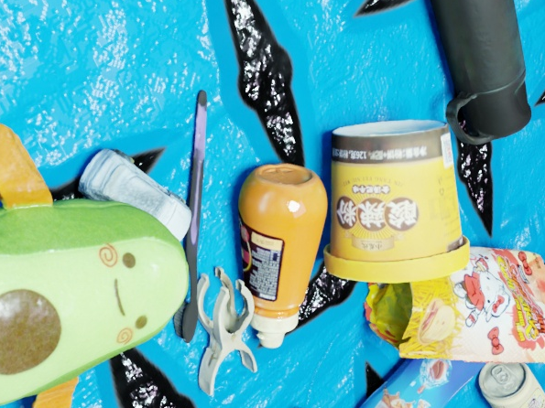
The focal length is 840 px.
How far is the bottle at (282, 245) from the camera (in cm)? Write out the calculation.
Edge pixels: (280, 163), (280, 346)
True size ≈ 14.2 cm
Size in the image = 346 − 163 = 183 px
Distance from the camera = focal length × true size ÷ size in the image = 840 × 14.2 ÷ 183 = 65.2 cm
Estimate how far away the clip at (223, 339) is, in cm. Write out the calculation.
Edge pixels: (206, 274), (207, 394)
True size ≈ 9.3 cm
Size in the image = √((207 − 206)² + (394 − 274)²) = 120 px
Distance from the camera = focal length × true size ÷ size in the image = 840 × 9.3 ÷ 120 = 65.1 cm
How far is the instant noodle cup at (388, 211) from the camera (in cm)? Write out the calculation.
Edge pixels: (396, 120), (396, 283)
True size ≈ 13.2 cm
Size in the image = 283 − 120 = 163 px
Distance from the camera = focal length × true size ÷ size in the image = 840 × 13.2 ÷ 163 = 68.0 cm
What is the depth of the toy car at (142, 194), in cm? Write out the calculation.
Edge pixels: (84, 167), (191, 218)
True size ≈ 8.0 cm
Size in the image = √((191 − 84)² + (218 − 167)²) = 119 px
Distance from the camera = focal length × true size ÷ size in the image = 840 × 8.0 ÷ 119 = 56.5 cm
